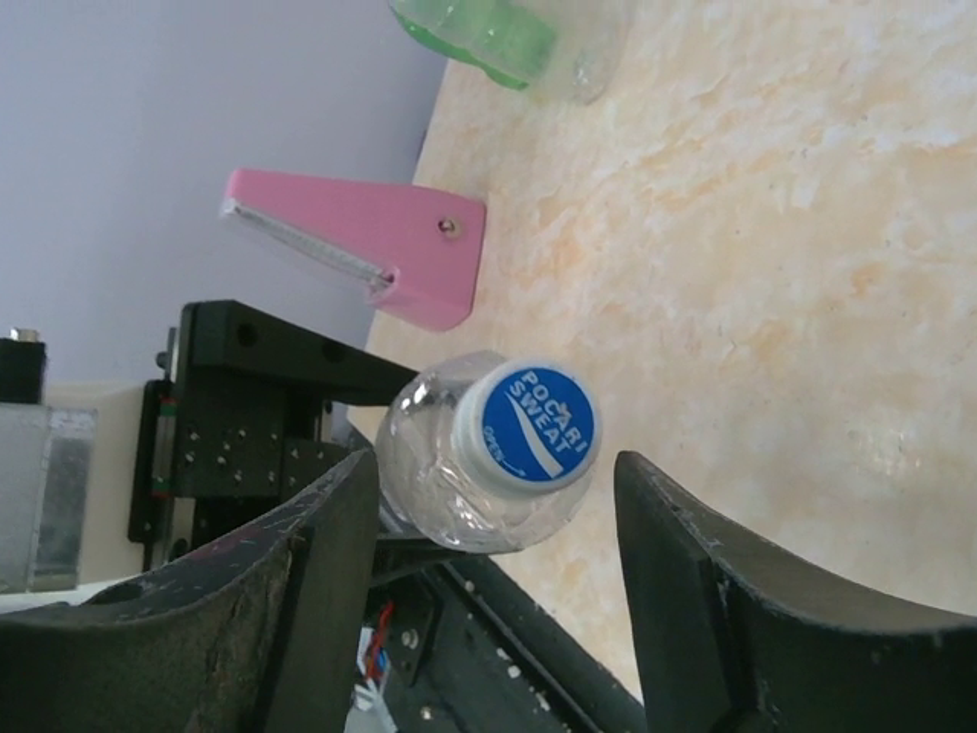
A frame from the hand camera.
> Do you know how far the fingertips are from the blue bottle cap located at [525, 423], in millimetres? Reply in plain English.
Measured from the fingertips, the blue bottle cap located at [525, 423] is 16 mm away.
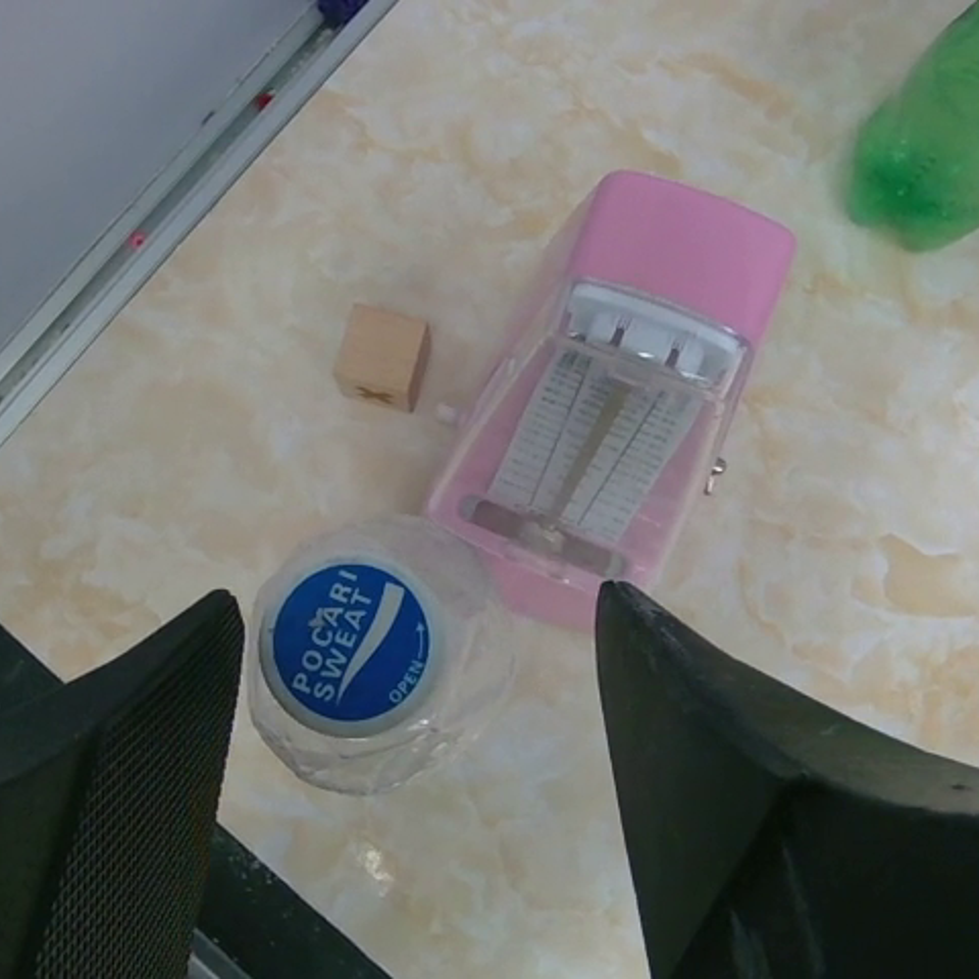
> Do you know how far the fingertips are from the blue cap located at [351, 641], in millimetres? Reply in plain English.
Measured from the fingertips, the blue cap located at [351, 641] is 17 mm away.
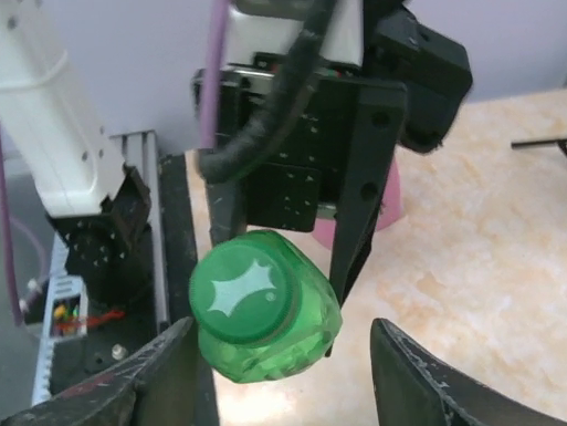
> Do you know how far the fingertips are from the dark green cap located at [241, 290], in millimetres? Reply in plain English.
Measured from the fingertips, the dark green cap located at [241, 290] is 26 mm away.
